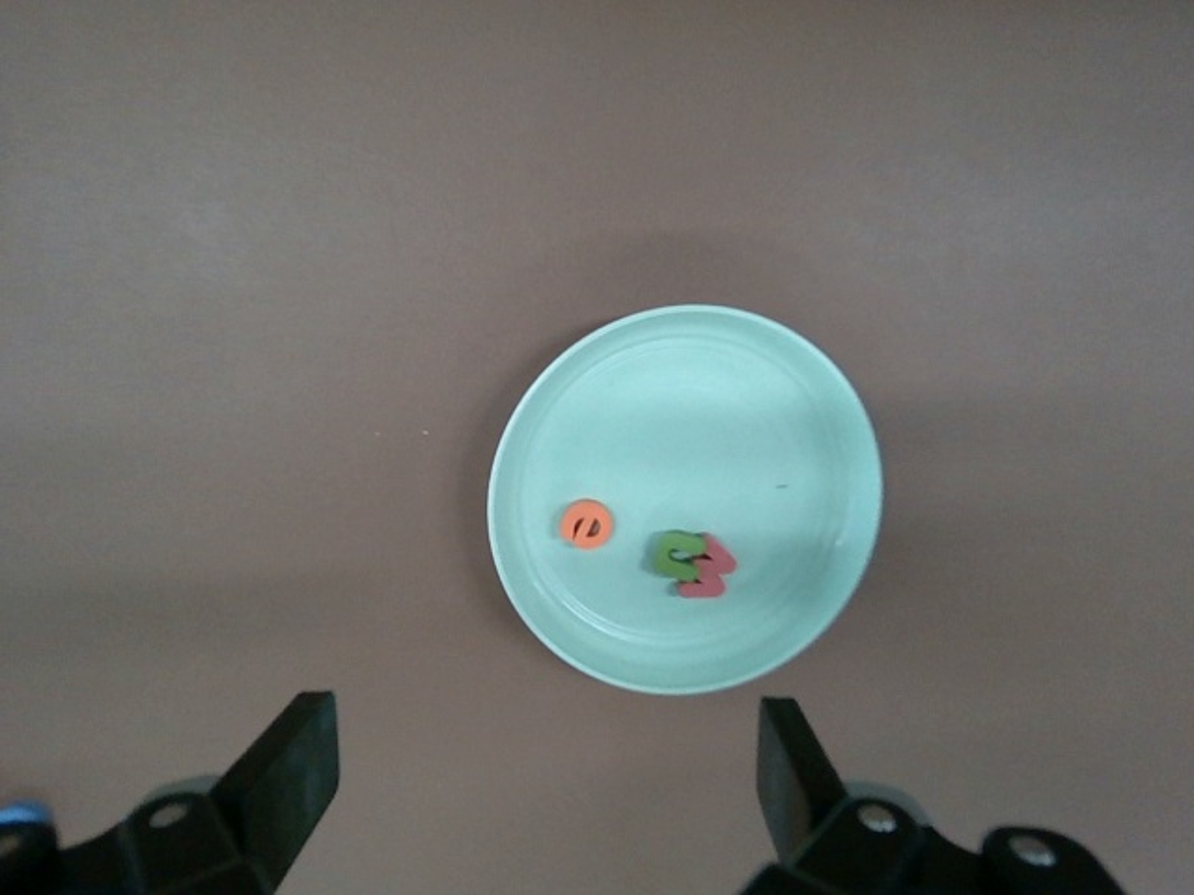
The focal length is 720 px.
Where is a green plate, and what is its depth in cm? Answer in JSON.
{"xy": [711, 403], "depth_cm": 36.8}
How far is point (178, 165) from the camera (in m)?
0.327
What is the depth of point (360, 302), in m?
0.347
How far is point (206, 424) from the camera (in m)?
0.350
